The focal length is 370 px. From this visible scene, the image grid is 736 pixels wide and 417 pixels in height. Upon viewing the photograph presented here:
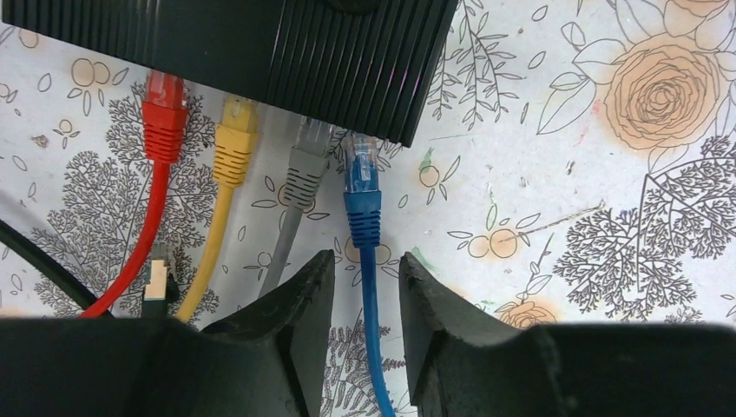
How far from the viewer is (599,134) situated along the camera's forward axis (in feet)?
0.461

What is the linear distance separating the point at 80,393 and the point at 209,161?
0.137 meters

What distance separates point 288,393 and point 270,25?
0.340 ft

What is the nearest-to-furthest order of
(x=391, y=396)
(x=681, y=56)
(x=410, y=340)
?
(x=410, y=340), (x=681, y=56), (x=391, y=396)

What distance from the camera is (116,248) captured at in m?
0.169

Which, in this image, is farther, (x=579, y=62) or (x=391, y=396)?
(x=391, y=396)

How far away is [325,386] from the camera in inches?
7.11

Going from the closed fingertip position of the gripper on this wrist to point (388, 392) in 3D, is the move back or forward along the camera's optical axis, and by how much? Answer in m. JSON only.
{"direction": "forward", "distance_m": 0.029}

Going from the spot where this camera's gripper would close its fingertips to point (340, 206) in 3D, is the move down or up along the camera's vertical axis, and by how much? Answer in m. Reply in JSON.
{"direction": "up", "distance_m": 0.021}

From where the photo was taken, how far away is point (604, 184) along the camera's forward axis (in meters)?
0.145

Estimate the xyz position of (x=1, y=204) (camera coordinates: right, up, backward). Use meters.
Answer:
(-0.168, 0.004, -0.168)

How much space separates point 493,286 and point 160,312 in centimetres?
14.6

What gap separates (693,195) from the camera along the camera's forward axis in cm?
14.4

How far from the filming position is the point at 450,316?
82 millimetres

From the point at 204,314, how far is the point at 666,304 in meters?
0.204

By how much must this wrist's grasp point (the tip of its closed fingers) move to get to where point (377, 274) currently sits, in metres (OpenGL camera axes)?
(0.006, -0.008, -0.014)

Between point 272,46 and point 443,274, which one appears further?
point 443,274

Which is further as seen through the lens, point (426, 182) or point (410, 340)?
point (426, 182)

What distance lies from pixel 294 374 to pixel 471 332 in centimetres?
3.5

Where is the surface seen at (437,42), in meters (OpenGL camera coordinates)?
(0.021, 0.052, -0.113)

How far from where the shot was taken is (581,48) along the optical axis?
133 millimetres

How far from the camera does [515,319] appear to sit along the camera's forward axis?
6.42 inches

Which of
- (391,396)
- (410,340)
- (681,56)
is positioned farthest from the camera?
(391,396)

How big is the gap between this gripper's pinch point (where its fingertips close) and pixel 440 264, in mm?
34

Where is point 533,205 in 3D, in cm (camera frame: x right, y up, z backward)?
(6.6, 0.3, -15.0)

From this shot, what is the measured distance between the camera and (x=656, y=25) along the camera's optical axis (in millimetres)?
130

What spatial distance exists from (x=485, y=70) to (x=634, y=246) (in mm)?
94
